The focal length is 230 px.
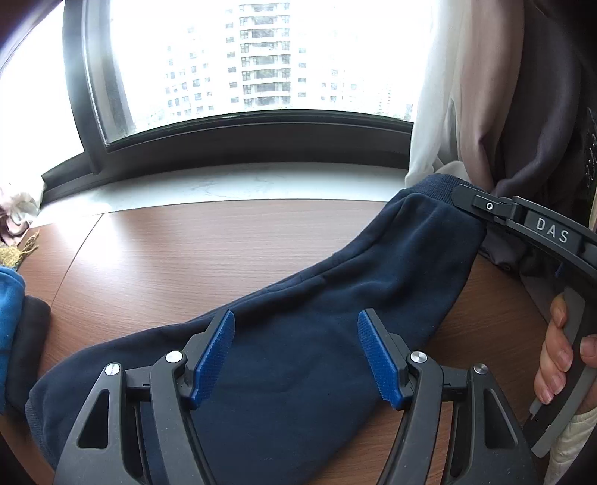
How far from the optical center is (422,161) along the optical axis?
0.288m

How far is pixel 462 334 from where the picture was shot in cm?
18.8

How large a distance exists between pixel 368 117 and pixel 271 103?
0.604ft

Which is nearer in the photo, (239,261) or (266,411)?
(266,411)

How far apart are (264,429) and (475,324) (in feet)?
0.790

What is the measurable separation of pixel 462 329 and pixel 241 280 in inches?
9.85

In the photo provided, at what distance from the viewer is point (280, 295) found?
0.200 metres

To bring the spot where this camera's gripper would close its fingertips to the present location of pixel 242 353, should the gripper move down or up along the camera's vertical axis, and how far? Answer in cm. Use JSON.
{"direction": "down", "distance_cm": 4.8}

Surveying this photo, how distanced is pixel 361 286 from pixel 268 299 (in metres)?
0.084

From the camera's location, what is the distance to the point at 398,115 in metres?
0.369

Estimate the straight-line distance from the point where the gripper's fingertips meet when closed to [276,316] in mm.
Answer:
71

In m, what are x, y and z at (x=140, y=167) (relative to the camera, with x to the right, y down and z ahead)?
(-0.339, -0.188, 0.392)

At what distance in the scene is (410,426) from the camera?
4.3 cm

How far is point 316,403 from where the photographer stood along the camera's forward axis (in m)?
0.144

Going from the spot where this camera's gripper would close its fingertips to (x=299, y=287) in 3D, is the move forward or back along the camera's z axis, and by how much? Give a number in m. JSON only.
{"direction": "forward", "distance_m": 0.075}

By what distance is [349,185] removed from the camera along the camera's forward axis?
0.365 m

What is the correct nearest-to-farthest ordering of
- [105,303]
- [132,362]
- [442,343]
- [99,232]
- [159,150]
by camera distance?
[132,362], [442,343], [105,303], [99,232], [159,150]

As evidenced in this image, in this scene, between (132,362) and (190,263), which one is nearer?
(132,362)

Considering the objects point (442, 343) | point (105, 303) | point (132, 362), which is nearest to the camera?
point (132, 362)

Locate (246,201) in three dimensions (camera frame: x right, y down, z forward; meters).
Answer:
(-0.075, -0.078, 0.333)

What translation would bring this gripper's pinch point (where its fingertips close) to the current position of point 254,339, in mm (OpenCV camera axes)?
(-35, 38, 52)

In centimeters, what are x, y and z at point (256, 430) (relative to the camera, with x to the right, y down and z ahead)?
(-2.9, 12.8, 12.9)

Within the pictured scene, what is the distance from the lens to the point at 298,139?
14.77 inches

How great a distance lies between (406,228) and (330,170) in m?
0.250

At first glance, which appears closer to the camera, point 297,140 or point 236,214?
point 236,214

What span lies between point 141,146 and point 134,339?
39.8 cm

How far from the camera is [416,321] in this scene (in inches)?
6.64
